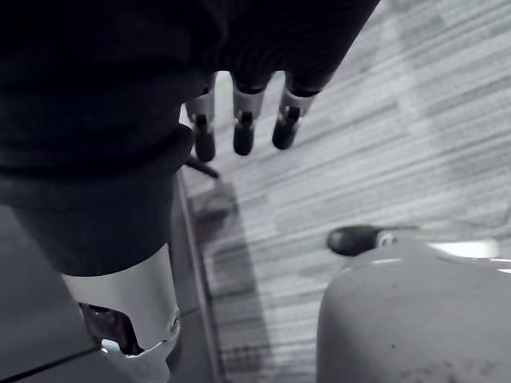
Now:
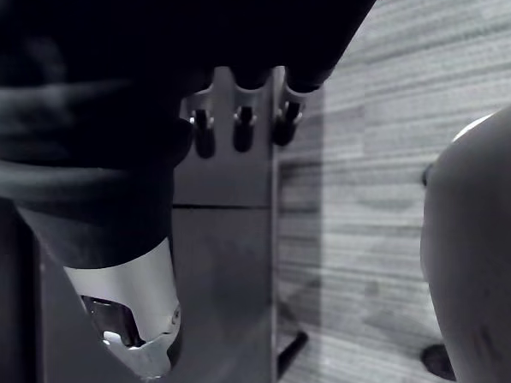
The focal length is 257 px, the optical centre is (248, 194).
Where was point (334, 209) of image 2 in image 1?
[267, 285]
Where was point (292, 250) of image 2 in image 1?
[241, 336]
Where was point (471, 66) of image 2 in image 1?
[331, 154]
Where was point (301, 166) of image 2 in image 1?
[230, 250]
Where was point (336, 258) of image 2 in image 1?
[281, 332]
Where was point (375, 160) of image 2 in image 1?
[287, 235]
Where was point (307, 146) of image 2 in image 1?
[231, 232]
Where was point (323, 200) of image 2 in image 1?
[255, 279]
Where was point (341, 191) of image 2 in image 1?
[268, 267]
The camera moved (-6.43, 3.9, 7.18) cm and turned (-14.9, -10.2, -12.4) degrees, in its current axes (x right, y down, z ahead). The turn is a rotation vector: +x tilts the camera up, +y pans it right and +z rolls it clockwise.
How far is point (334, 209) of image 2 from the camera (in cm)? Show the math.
Match in image 1: (267, 285)
Lens distortion: small
With the camera's turn undone = (267, 285) rotated by (14.9, 10.2, 12.4) degrees = (299, 223)
Disparity in x = 299 - 334 = -35 px
Pixels from centre = 299 - 248 = 51 px
Depth = (focal length × move right - pixels from centre × move ahead) / disparity = (257 × (-6.43) - 51 × 7.18) / (-35) = (-1652.51 - 366.18) / (-35) = -2018.69 / (-35) = 57.7 cm
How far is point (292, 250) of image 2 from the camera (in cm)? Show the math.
Match in image 1: (241, 336)
Lens distortion: small
With the camera's turn undone = (241, 336) rotated by (14.9, 10.2, 12.4) degrees = (265, 259)
Disparity in x = 265 - 292 = -27 px
Pixels from centre = 265 - 248 = 17 px
Depth = (focal length × move right - pixels from centre × move ahead) / disparity = (257 × (-6.43) - 17 × 7.18) / (-27) = (-1652.51 - 122.06) / (-27) = -1774.57 / (-27) = 65.7 cm
